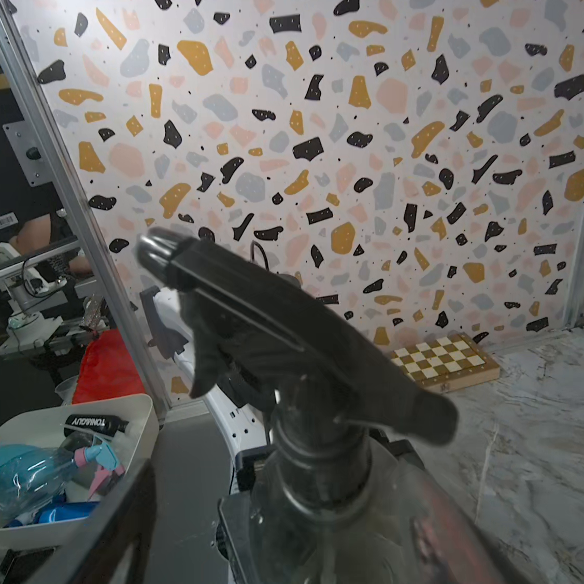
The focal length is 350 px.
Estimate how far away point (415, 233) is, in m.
0.75
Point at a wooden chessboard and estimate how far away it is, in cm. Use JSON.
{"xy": [446, 364], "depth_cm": 74.9}
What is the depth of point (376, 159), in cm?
68.3
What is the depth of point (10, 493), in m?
0.60
